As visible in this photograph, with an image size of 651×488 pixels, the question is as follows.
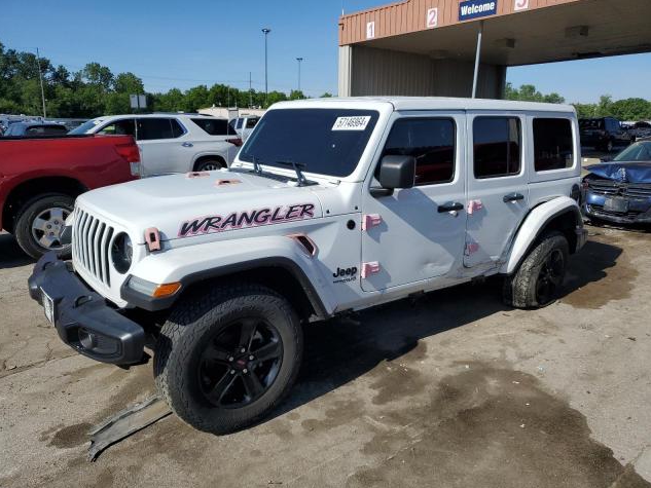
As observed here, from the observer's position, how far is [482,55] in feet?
64.4

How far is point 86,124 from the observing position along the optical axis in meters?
10.6

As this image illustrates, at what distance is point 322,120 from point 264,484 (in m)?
2.47

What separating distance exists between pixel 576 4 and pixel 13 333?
1252 cm

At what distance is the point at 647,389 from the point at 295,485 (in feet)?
8.54

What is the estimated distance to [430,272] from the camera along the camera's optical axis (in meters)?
3.93

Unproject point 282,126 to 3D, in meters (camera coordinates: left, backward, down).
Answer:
(0.34, -4.13, -0.94)

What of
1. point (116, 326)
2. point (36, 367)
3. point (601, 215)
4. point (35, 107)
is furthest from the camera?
point (35, 107)

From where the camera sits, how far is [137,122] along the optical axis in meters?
10.3

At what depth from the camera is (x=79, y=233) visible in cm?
336

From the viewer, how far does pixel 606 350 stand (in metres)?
4.24

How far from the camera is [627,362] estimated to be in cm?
404

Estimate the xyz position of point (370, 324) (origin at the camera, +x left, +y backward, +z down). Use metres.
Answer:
(-0.41, -4.65, 0.72)

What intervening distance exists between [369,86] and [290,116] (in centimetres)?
1425

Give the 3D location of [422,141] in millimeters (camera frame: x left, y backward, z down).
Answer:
(-703, -3765, -748)

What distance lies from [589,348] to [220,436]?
308 cm

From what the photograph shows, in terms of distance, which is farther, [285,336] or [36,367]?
[36,367]

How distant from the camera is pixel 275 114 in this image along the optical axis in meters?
4.31

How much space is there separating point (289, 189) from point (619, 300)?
13.5 feet

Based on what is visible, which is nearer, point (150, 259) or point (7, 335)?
point (150, 259)

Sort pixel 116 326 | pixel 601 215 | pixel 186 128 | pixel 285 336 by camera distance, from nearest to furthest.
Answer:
pixel 116 326, pixel 285 336, pixel 601 215, pixel 186 128

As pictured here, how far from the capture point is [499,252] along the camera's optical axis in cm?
452
